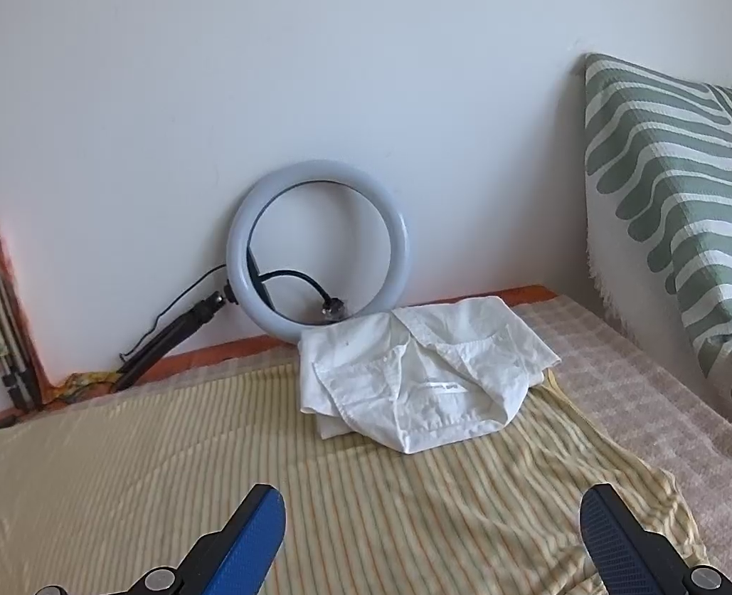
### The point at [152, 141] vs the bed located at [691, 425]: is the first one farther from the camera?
Yes

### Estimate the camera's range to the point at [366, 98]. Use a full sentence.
In camera coordinates, the point at [366, 98] has a depth of 54.2 cm.

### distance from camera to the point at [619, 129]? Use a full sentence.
The range from the camera to the point at [619, 129] is 51.8 cm.

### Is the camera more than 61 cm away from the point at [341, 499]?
No

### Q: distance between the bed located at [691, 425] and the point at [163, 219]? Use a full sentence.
Measured point to point, the bed located at [691, 425] and the point at [163, 219] are 68.1 cm apart.

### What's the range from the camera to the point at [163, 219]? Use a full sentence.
Seen from the camera, the point at [163, 219] lies at a depth of 55.3 cm.

